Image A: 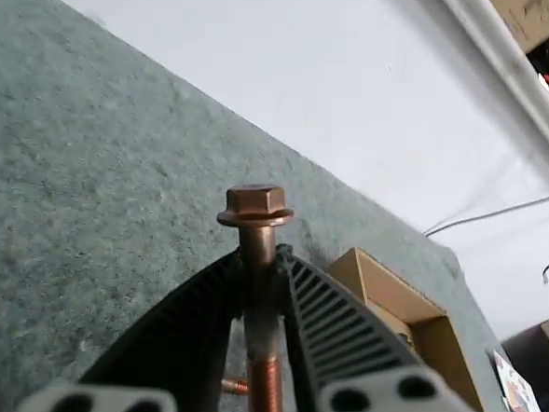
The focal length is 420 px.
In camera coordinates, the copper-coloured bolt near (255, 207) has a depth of 4.2 inches.
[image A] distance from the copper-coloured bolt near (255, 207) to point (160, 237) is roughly 7.2 inches
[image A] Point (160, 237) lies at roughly 10.8 inches from the camera.
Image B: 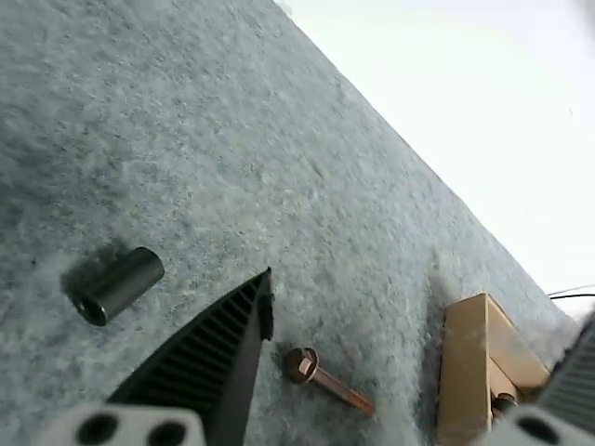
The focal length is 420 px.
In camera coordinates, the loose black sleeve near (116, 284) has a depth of 6.5 inches.
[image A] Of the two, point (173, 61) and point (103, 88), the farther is point (173, 61).
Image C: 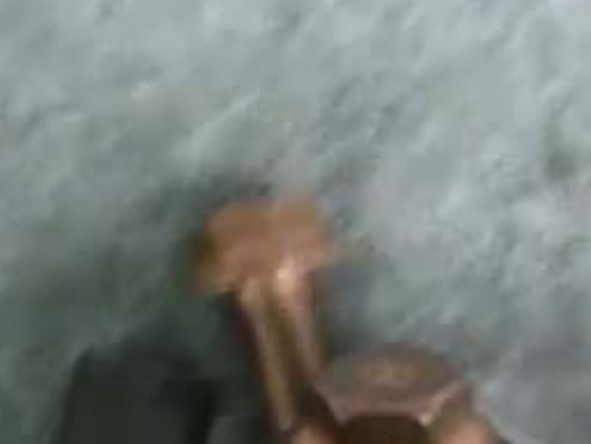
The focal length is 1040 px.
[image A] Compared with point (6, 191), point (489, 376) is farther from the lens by 12.6 inches.
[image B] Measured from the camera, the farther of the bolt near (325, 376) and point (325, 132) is point (325, 132).
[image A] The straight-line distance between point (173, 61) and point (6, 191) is 10.0 inches.
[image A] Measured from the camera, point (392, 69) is 19.0 inches away.
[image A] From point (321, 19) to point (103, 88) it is 8.9 inches.
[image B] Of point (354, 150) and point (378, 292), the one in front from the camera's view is point (378, 292).
